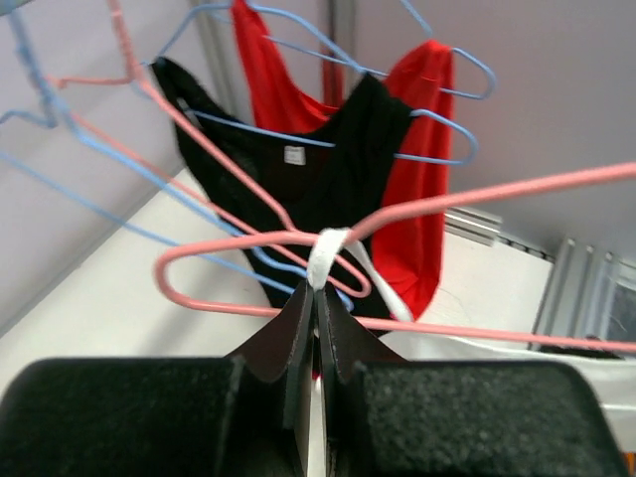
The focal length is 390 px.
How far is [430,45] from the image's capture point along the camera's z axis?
1.246 feet

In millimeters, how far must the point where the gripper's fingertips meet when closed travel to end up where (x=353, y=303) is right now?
317

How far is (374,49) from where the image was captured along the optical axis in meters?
0.521

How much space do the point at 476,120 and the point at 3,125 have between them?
2.134 feet

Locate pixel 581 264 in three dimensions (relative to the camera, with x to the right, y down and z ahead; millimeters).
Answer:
(428, 33, 632)

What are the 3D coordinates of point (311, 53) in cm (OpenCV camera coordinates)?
(-1.2, -26.0, 52.6)

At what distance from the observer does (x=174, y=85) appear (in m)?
0.411

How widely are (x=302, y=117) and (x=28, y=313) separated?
0.539 meters

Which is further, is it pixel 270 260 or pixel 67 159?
pixel 67 159

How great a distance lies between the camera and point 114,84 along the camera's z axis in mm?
625

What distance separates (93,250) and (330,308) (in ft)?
2.324

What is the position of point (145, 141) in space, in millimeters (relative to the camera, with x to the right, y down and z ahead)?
(-326, -192, 721)

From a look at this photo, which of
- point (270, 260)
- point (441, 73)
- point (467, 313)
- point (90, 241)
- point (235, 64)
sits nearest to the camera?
point (441, 73)

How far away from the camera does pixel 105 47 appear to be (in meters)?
0.589

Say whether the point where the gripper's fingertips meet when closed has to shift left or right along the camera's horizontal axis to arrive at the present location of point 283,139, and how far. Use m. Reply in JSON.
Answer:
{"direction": "left", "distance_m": 0.036}

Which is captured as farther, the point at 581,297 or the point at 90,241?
the point at 90,241

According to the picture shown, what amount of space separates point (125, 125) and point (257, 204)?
0.378m

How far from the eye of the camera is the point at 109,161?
67.2 centimetres

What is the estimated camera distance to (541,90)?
486mm

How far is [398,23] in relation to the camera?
0.488 metres

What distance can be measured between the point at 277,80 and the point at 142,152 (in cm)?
33.8

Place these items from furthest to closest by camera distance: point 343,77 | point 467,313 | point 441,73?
point 467,313 → point 343,77 → point 441,73

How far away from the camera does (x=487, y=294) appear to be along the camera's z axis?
24.12 inches

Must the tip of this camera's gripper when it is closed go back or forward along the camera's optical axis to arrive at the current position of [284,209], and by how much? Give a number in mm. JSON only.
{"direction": "forward", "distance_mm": 286}

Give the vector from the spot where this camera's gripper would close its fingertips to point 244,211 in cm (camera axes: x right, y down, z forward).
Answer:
(-9.0, -5.8, 32.4)

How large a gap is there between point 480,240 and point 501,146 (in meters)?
0.165

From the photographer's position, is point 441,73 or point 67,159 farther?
point 67,159
